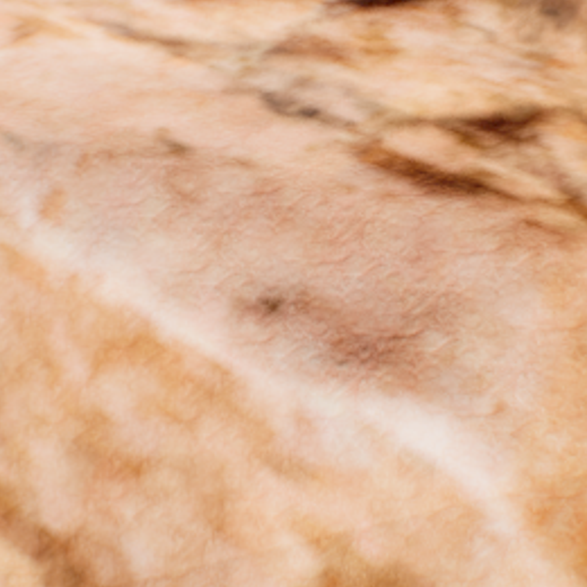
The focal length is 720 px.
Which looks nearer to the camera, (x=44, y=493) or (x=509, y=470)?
(x=509, y=470)

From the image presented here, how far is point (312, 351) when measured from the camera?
2791 millimetres

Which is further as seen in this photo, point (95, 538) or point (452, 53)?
point (452, 53)

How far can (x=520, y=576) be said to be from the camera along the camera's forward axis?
235 cm

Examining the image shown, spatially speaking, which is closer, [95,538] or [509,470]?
[509,470]

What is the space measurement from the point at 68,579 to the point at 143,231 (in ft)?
4.61

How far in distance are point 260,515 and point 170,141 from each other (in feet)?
5.19

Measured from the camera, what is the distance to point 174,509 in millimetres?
2936

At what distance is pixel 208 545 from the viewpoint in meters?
2.89

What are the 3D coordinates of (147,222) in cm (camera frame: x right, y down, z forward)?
(-59, -31, 301)

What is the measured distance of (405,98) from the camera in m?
3.36

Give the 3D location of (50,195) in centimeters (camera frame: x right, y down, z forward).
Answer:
(-102, -43, 315)

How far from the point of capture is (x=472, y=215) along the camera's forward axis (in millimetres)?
2679

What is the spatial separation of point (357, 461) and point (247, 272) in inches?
32.9

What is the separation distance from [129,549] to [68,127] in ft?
5.87

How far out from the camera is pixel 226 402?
9.47 ft

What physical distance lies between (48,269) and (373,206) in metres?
1.41

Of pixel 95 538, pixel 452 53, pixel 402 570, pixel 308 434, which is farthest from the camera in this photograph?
pixel 452 53

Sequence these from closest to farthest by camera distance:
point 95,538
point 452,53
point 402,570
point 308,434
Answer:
point 402,570
point 308,434
point 95,538
point 452,53

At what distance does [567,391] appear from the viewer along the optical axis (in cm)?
252

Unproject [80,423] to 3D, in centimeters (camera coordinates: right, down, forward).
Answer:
(-85, 51, 307)

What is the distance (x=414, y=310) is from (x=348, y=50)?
5.71 ft

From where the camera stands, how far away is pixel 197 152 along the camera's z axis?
306 centimetres
